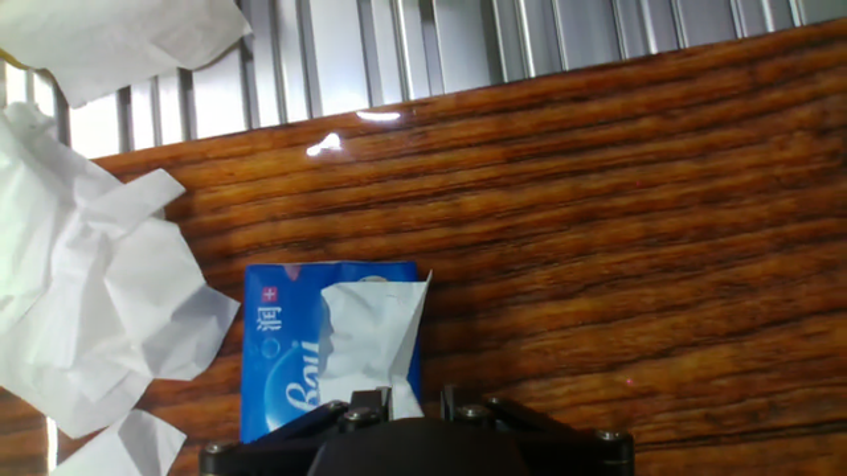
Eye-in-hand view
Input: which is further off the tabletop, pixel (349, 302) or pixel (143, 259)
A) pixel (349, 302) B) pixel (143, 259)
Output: A)
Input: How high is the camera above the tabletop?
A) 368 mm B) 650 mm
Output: A)
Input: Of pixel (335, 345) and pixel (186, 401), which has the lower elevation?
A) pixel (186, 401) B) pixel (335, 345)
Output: A)
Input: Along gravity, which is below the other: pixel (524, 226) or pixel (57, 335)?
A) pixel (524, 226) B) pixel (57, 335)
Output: A)
